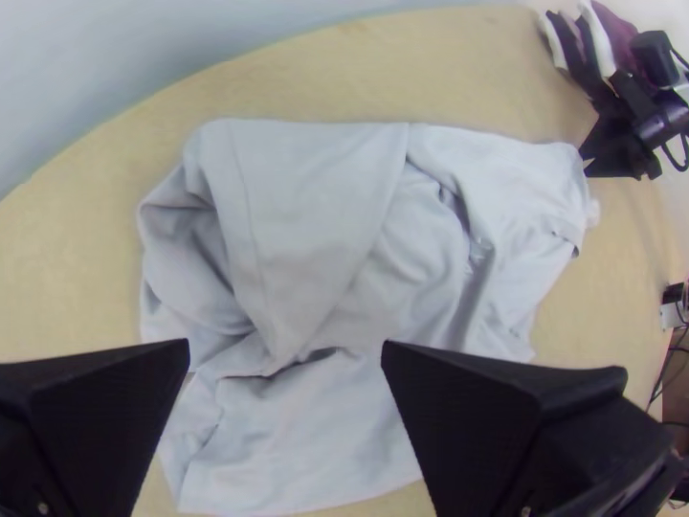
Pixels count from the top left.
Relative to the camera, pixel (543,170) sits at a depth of 13.5 inches.
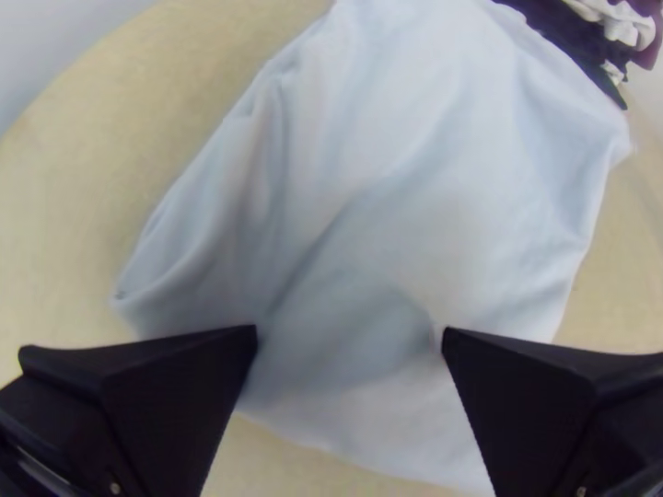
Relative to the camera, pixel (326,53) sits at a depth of 5.0 inches.
